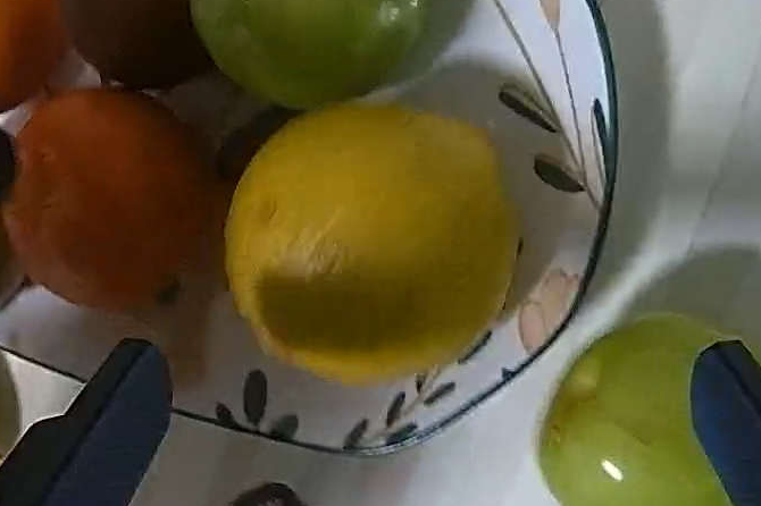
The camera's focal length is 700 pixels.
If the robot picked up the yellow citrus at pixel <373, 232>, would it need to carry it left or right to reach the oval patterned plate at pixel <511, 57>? right
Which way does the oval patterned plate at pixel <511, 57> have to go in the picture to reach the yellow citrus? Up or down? down
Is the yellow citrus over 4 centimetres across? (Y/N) Y
